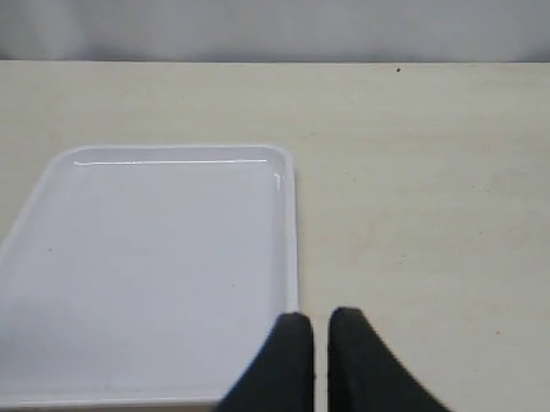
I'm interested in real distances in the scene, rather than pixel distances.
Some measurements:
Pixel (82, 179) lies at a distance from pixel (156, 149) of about 6.6cm.
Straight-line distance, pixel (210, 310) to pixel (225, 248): 6.0cm.
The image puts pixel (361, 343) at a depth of 10.0cm.
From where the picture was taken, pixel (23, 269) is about 43.3cm away.
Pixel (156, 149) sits 54.4cm from the camera.
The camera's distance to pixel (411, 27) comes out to 69.4cm.
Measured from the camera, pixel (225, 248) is 44.6cm away.
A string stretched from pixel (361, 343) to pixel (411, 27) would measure 64.7cm.
